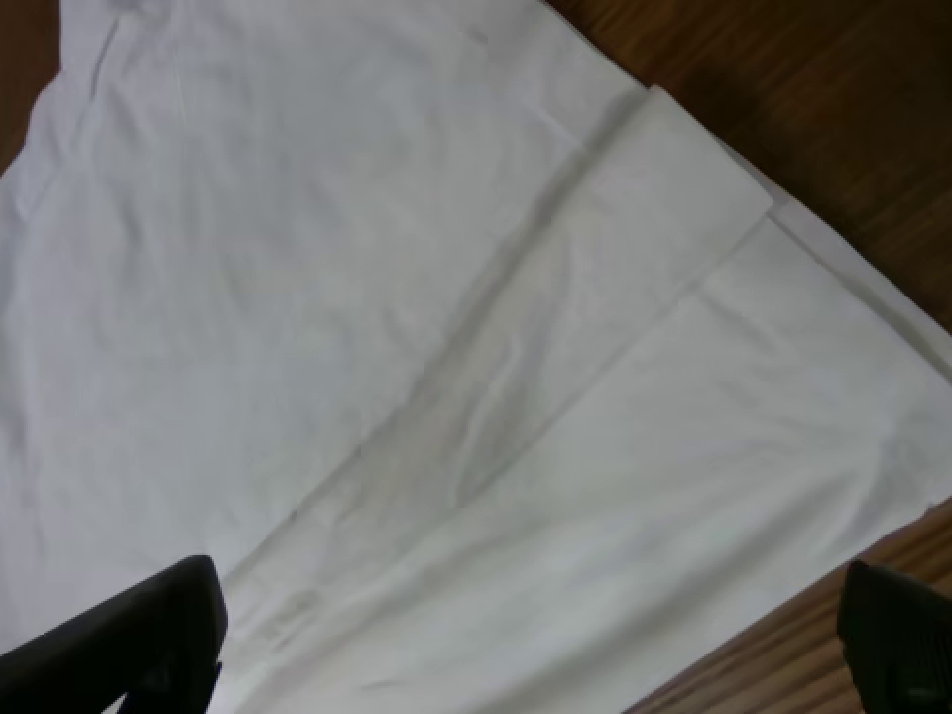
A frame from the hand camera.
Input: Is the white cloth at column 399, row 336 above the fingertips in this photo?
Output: Yes.
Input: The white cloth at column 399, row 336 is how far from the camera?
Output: 0.225 metres.
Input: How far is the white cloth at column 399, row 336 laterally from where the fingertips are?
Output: Left 0.052 metres.
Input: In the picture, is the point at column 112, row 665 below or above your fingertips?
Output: Below.
